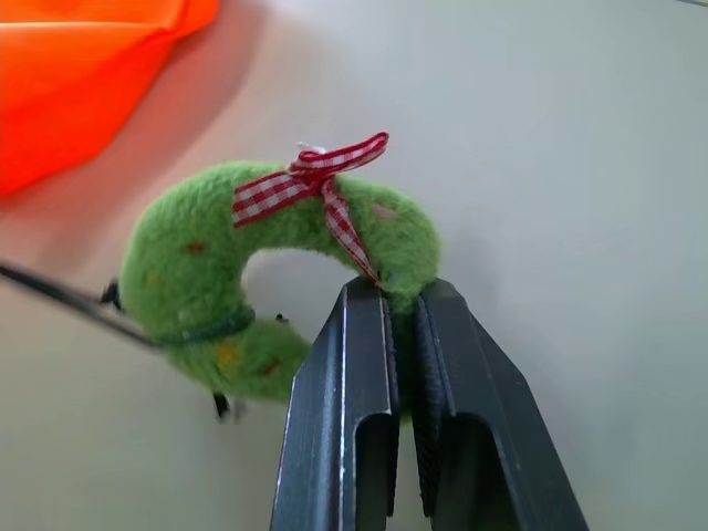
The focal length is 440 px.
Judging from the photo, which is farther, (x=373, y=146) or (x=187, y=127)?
(x=187, y=127)

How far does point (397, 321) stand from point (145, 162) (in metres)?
0.132

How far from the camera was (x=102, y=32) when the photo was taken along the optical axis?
152mm

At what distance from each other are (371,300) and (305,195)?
0.025 meters

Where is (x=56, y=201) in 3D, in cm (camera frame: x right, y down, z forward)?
(-10.8, -2.3, 16.0)

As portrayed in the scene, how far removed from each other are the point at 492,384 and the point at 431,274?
0.090 ft

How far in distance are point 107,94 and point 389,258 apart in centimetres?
14.2

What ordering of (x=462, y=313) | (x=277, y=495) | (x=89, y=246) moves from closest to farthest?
(x=277, y=495), (x=462, y=313), (x=89, y=246)

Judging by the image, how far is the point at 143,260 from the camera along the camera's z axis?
90 millimetres

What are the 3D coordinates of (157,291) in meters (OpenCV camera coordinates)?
(-0.039, 0.006, 0.090)

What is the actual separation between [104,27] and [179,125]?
40 mm

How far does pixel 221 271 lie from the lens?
0.092 metres

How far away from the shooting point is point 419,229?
86 mm

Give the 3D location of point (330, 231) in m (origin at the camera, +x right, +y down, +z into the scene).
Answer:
(-0.004, -0.007, 0.090)

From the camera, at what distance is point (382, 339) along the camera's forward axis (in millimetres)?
70

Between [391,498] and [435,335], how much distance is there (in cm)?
2.5

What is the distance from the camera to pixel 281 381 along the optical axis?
0.093 metres

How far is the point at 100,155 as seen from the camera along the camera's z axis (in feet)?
0.561

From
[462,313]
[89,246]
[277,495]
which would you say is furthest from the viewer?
[89,246]

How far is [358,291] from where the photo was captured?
86mm

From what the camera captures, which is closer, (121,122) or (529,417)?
(529,417)

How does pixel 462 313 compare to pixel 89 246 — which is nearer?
pixel 462 313

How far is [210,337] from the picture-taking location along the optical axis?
92 mm
